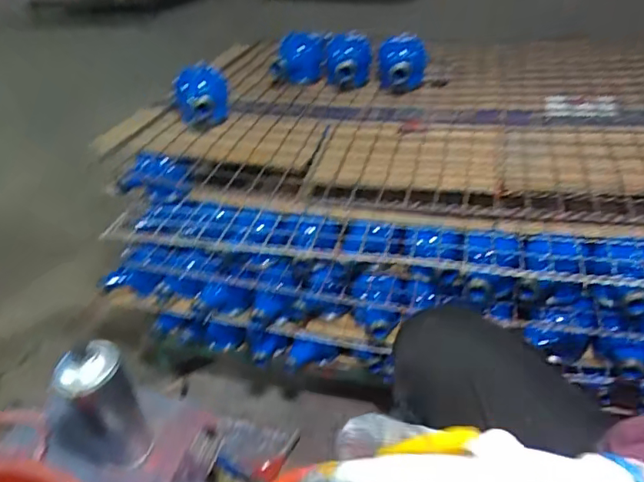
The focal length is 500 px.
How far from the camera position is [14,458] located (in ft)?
1.687

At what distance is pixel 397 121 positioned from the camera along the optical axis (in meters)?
0.849

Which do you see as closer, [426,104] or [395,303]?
[395,303]

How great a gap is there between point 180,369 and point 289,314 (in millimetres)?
383

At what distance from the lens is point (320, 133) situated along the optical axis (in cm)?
80.4

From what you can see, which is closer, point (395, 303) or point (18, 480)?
point (18, 480)

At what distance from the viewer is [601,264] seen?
644 mm

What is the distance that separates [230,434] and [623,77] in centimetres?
97.8

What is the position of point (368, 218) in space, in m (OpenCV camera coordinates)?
(0.071, -0.035, 0.762)

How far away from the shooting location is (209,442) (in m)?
0.667

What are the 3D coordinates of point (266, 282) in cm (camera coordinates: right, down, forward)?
(-9.0, 6.7, 79.9)

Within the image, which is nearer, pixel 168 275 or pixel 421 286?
pixel 421 286

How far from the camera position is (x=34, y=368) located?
1.134 m

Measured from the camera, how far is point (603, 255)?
0.657 metres

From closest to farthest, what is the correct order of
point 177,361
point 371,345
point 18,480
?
point 18,480, point 371,345, point 177,361

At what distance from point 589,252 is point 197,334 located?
0.643 metres

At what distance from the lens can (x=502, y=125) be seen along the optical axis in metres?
0.782

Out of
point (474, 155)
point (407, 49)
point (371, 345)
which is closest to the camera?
point (474, 155)

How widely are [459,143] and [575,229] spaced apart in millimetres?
204

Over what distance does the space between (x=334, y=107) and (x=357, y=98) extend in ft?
0.171

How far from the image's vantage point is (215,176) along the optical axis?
718 mm

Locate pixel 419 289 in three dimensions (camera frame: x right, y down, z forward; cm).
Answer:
(15.2, 7.6, 77.3)

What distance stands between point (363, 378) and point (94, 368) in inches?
19.43
